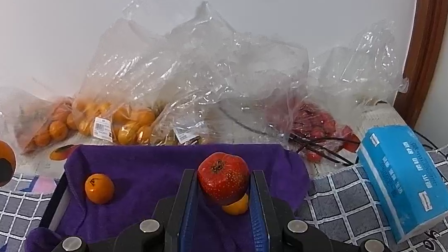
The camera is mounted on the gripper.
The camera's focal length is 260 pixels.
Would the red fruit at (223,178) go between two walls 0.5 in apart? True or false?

False.

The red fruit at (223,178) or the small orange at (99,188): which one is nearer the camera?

The red fruit.

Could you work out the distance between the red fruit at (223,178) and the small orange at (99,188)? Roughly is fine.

10 in.

